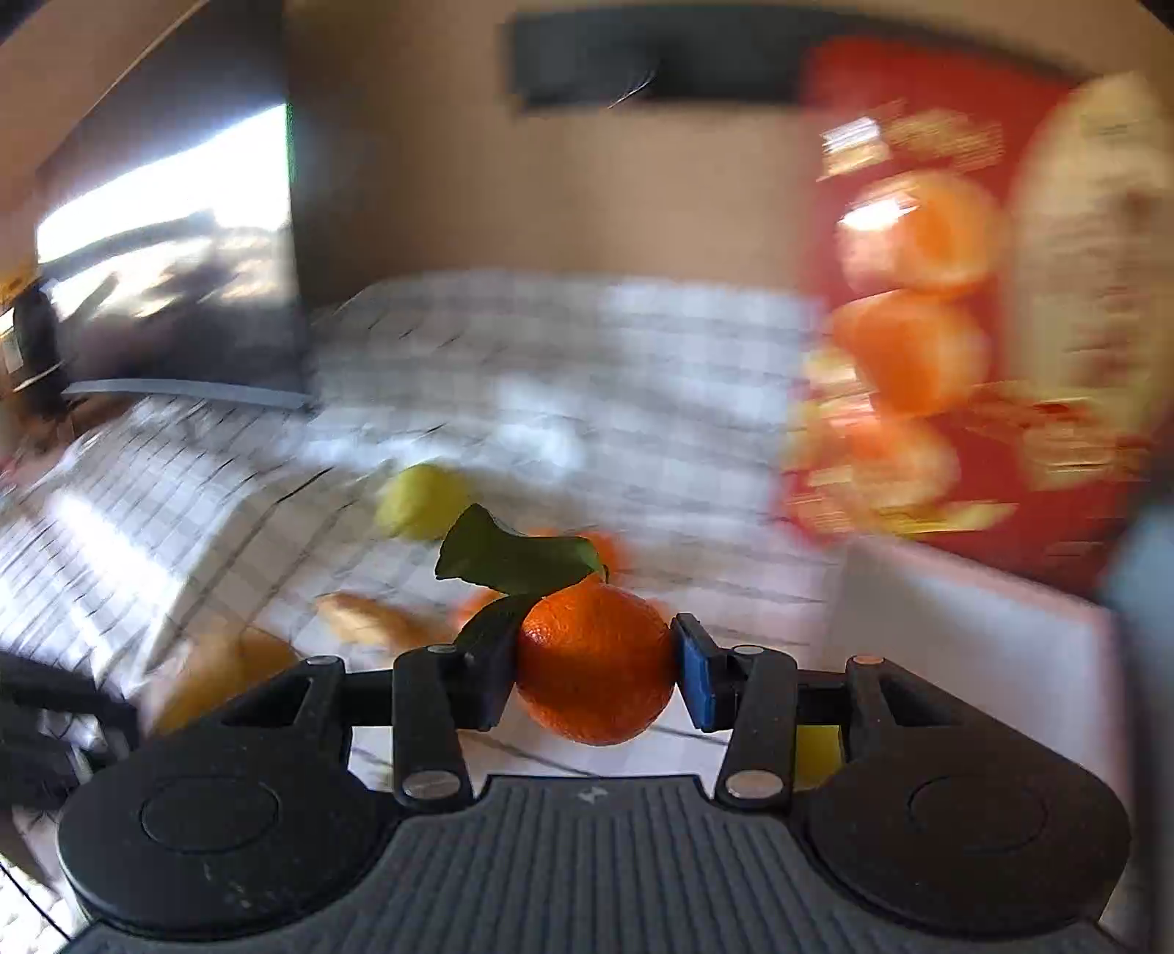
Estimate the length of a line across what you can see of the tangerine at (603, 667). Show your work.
Actual span ≈ 3.8 cm
Endpoints: (522, 627), (668, 700)
Span in pixels = √((668 − 522)² + (700 − 627)²) = 163 px
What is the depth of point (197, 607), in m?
0.342
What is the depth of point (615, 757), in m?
0.273
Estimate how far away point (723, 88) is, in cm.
28.7
